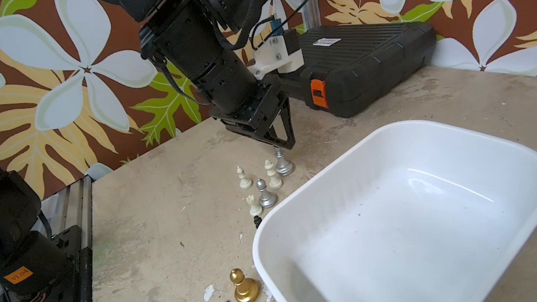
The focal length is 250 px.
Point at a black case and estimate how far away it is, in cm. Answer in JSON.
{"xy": [375, 54], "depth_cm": 45.3}
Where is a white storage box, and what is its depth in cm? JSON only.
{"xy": [400, 235], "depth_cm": 26.4}
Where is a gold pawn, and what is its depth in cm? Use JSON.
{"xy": [246, 285], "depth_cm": 25.9}
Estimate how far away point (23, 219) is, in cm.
30.5
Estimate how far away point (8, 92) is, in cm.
47.6
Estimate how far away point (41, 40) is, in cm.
47.5
